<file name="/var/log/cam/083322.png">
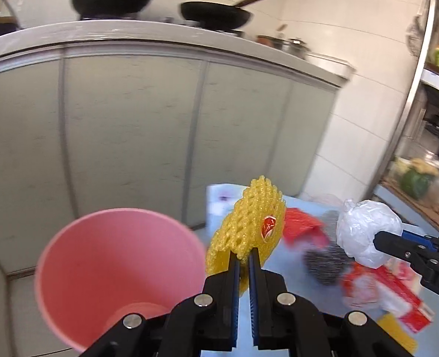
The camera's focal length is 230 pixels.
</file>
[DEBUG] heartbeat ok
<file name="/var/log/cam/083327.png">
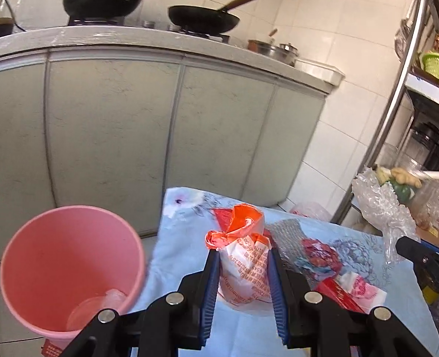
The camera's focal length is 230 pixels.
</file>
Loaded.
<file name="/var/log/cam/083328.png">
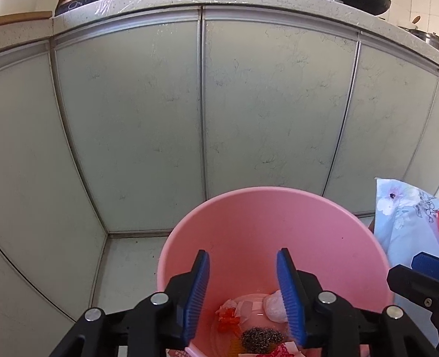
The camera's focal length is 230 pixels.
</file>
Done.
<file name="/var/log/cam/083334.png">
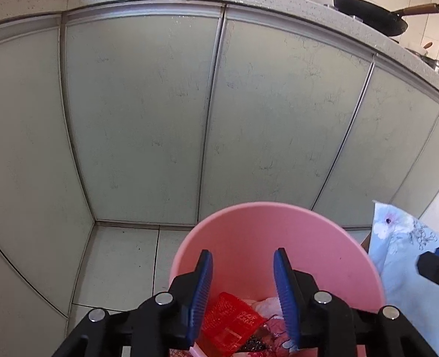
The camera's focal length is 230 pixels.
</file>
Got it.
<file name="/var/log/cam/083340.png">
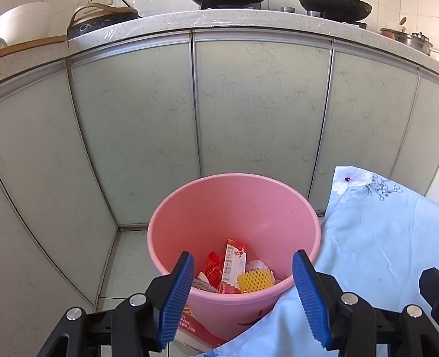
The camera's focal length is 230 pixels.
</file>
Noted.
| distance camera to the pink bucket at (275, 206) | 36cm. |
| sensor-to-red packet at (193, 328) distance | 37cm. |
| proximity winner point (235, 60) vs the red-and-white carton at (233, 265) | The red-and-white carton at (233, 265). |
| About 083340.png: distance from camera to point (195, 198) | 37cm. |
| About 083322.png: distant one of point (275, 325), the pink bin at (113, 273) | The pink bin at (113, 273). |
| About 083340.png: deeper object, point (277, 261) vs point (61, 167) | Point (61, 167). |
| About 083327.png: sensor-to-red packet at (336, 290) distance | 25cm. |
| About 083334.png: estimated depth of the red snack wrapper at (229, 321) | 29cm. |
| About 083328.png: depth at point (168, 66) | 47cm. |
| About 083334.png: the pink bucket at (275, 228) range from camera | 29cm. |
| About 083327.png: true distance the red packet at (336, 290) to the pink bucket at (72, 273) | 45cm. |
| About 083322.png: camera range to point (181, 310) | 7cm. |
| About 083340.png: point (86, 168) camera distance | 67cm. |
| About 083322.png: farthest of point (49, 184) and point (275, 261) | Point (49, 184). |
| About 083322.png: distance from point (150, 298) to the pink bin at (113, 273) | 9cm. |
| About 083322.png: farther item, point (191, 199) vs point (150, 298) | Point (191, 199). |
